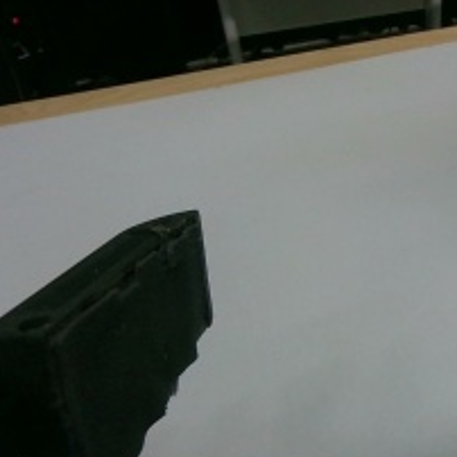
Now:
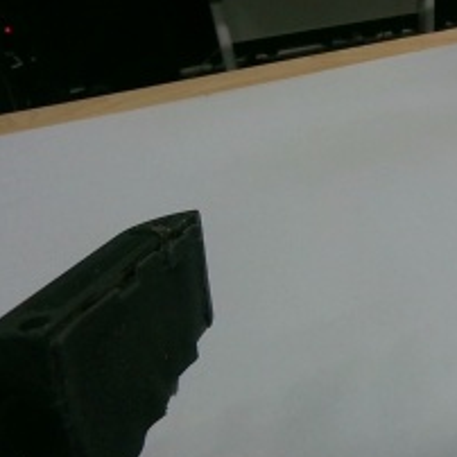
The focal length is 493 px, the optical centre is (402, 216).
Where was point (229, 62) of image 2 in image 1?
[236, 55]
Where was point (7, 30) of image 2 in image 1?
[15, 21]
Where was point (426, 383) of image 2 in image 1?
[437, 380]
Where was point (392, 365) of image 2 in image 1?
[403, 361]
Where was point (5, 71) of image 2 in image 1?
[12, 62]
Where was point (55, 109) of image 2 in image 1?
[63, 100]
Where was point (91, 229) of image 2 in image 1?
[100, 220]
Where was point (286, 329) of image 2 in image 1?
[296, 323]
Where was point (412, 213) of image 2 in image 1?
[423, 209]
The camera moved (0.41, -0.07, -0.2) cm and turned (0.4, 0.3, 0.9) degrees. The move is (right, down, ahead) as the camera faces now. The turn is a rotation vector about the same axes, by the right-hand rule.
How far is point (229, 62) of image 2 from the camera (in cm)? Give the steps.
Same point in image 1: (236, 55)
Lens distortion: small
With the camera's turn undone = (236, 55) rotated by (-0.4, -0.3, -0.9) degrees = (231, 61)
Disparity in x = 231 - 229 = 2 px, too small to triangulate
Depth ≈ 163.8 cm
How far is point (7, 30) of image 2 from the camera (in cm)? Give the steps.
Same point in image 1: (15, 21)
Lens distortion: too large to triangulate
Depth ≈ 156.1 cm
